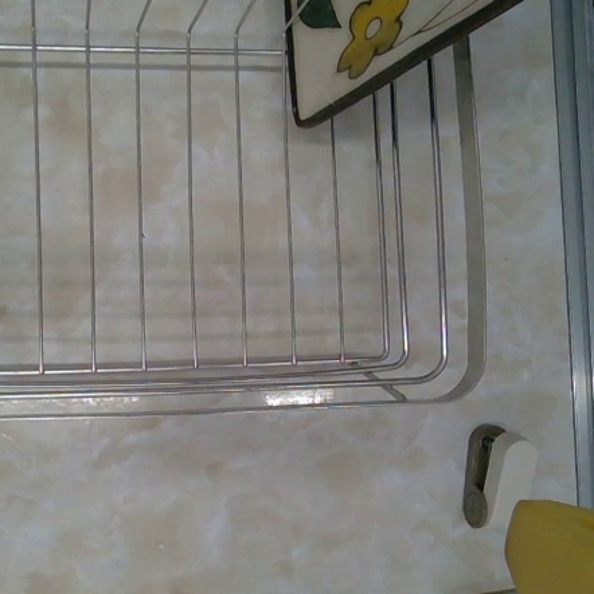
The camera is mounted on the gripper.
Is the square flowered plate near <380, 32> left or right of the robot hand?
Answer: right
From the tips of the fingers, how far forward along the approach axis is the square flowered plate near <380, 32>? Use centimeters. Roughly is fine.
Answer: 24
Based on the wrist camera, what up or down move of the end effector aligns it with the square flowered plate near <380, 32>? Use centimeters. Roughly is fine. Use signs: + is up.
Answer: +9
